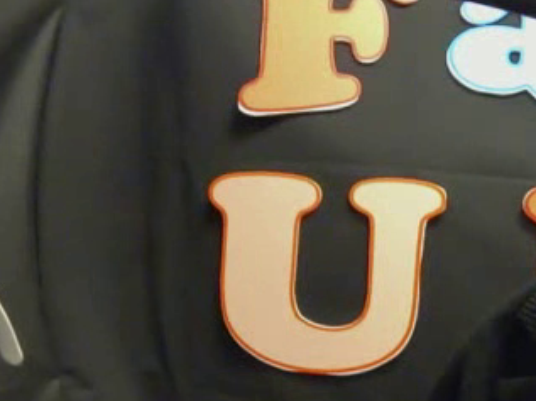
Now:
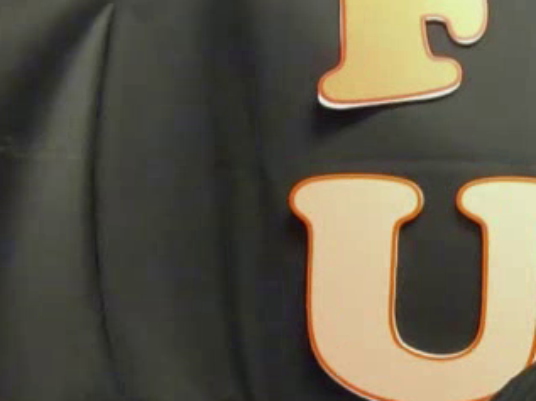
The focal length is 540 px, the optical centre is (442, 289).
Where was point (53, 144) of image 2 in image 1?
[6, 136]
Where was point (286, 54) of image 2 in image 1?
[212, 64]
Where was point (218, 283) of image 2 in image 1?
[143, 264]
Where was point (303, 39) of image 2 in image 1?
[228, 52]
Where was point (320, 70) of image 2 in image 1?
[240, 81]
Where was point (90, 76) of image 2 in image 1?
[39, 75]
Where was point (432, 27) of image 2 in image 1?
[339, 47]
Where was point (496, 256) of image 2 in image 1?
[380, 244]
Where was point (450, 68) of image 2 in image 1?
[351, 84]
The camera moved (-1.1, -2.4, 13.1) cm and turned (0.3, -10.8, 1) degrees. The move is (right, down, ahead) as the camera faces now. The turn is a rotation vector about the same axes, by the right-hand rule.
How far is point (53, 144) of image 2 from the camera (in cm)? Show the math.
In image 1: (6, 136)
Lens distortion: too large to triangulate
Depth ≈ 58.5 cm
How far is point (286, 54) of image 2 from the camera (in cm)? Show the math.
In image 1: (212, 64)
Lens distortion: too large to triangulate
Depth ≈ 70.9 cm
